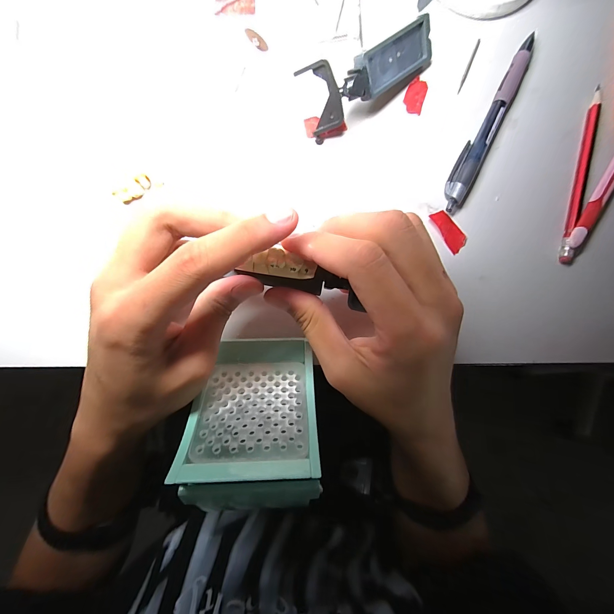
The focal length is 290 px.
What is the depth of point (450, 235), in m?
0.21
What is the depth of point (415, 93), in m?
0.21
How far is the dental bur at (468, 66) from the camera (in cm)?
21.5
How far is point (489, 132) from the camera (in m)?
0.20
